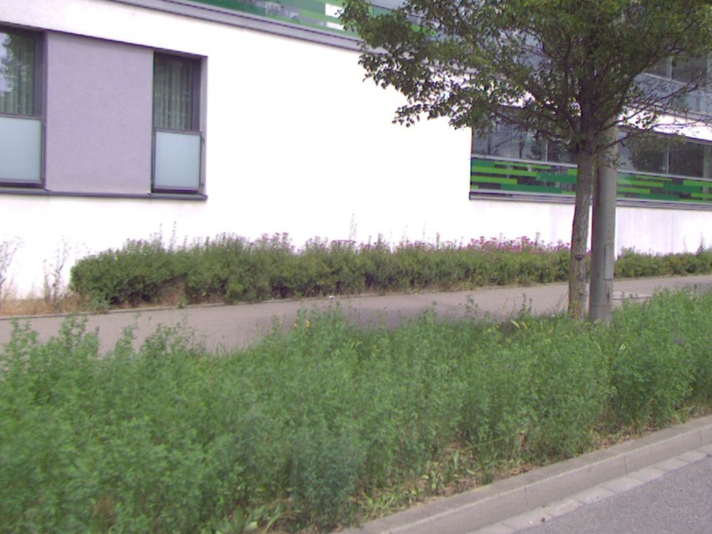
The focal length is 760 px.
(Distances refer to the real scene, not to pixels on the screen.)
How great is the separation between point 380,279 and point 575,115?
20.2 ft

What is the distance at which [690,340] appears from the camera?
248 inches

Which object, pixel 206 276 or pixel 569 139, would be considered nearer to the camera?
pixel 569 139

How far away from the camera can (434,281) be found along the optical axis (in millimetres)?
14225

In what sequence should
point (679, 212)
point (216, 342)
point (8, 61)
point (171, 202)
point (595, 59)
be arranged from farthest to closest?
point (679, 212) → point (171, 202) → point (8, 61) → point (216, 342) → point (595, 59)

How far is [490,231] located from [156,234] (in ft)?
26.8

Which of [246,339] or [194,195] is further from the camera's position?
[194,195]

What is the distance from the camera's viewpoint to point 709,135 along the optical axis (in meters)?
23.7

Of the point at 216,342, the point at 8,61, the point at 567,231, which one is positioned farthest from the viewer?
the point at 567,231

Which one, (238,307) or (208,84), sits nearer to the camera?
(238,307)

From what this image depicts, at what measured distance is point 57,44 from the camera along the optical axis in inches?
432

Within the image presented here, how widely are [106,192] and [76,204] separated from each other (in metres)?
0.47

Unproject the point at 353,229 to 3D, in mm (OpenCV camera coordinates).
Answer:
(-54, -707, 14657)

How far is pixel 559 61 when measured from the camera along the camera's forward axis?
6856 millimetres

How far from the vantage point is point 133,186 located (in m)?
11.9

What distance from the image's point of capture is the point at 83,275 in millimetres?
10250

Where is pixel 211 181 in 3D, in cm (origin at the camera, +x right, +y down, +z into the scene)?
(-244, -137, 1270)

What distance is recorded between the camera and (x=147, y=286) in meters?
10.6

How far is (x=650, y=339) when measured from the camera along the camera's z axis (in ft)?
19.5

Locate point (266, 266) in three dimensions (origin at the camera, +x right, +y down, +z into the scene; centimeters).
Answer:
(-141, -2, 1186)

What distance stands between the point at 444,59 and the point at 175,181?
22.0 ft

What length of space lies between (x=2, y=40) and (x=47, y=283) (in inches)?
142

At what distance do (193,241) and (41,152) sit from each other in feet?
8.97
